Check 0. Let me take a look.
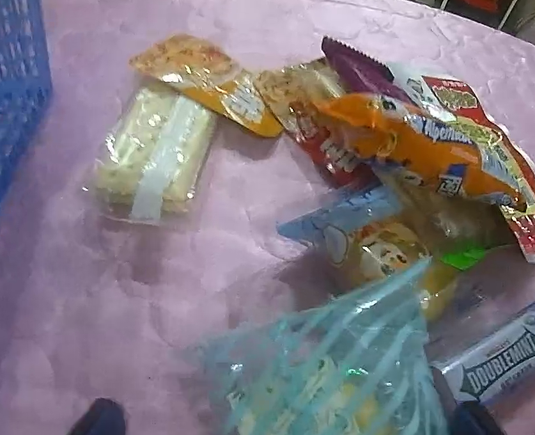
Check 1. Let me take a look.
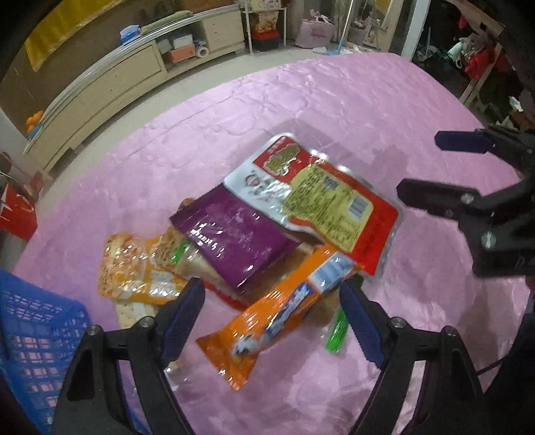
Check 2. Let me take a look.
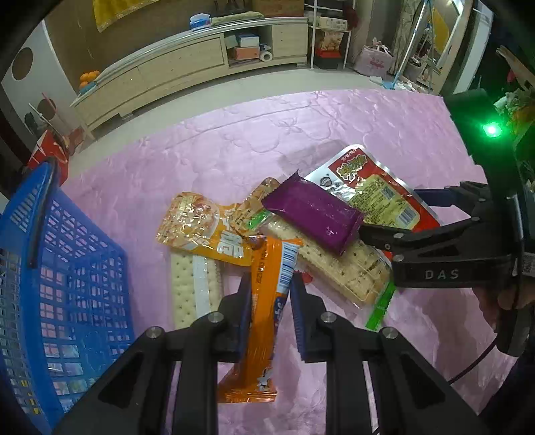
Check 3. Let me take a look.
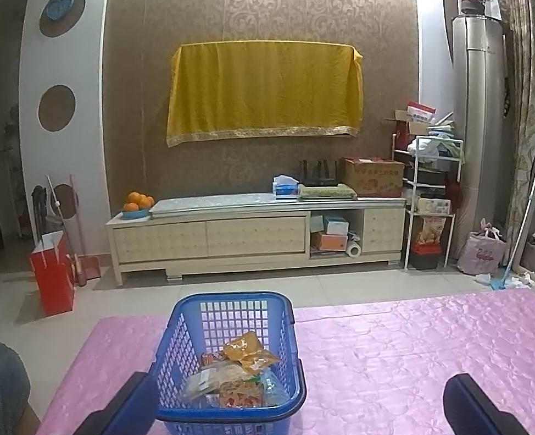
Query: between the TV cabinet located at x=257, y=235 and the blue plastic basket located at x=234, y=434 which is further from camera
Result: The TV cabinet.
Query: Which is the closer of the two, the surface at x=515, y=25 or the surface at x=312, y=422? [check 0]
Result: The surface at x=312, y=422.
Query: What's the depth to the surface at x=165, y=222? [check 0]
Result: Approximately 0.16 m.
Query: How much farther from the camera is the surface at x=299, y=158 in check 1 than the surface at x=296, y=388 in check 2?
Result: 0.05 m.
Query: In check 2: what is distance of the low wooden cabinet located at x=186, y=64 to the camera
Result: Approximately 0.91 m.
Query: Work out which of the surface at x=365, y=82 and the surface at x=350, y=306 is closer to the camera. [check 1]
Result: The surface at x=350, y=306.
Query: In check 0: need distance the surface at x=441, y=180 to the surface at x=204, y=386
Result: Approximately 0.11 m.
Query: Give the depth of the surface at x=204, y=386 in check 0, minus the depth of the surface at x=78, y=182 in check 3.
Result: -1.84 m.
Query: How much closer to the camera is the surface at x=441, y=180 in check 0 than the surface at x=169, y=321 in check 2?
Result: 0.02 m.
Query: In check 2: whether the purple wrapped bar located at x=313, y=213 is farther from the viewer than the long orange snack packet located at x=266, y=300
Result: Yes.
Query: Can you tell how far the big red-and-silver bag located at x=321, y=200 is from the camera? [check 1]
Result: Approximately 0.16 m.
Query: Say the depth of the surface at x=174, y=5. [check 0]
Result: Approximately 0.27 m.
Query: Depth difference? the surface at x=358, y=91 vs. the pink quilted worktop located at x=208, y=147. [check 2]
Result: Approximately 0.06 m.
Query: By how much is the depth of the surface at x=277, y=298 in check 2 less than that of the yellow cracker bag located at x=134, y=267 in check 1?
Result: 0.04 m.
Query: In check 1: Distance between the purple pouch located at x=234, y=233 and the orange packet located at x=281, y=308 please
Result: Approximately 0.06 m.
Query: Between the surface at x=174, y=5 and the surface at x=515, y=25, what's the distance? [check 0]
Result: Approximately 1.69 m.
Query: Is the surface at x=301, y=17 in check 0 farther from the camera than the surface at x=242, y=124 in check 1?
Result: Yes.
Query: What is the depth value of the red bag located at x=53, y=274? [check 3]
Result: Approximately 1.48 m.
